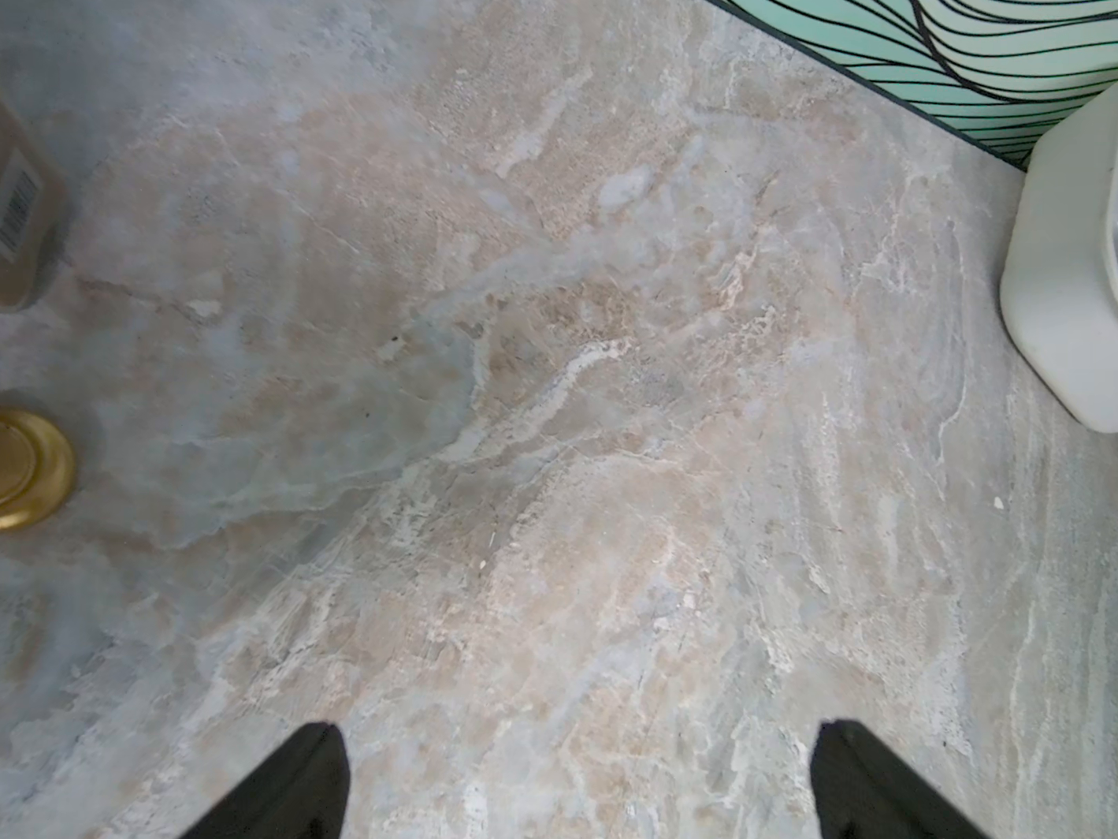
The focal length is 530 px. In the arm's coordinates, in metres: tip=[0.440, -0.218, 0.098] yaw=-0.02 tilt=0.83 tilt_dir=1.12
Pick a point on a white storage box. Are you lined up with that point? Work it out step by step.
White storage box: at (1093, 261)
Going straight down, the gripper lands at: (466, 683)
Error right in the image ≈ 0.359 m
Error up in the image ≈ 0.211 m
Image right, in the arm's axes = (cos(yaw), sin(yaw)) = (cos(-0.02), sin(-0.02)) = (1.000, -0.020)
Image up, in the arm's axes = (-sin(yaw), cos(yaw)) = (0.020, 1.000)
Move = error right * image right + error up * image up = 0.359 * (1.000, -0.020) + 0.211 * (0.020, 1.000) = (0.363, 0.204) m
Target = tip + move = (0.440, -0.218) + (0.363, 0.204) = (0.803, -0.014) m
Length of the move = sqrt(0.363^2 + 0.204^2) = 0.416 m
Lined up (within 0.02 m)? 0.416 >= 0.02, so no
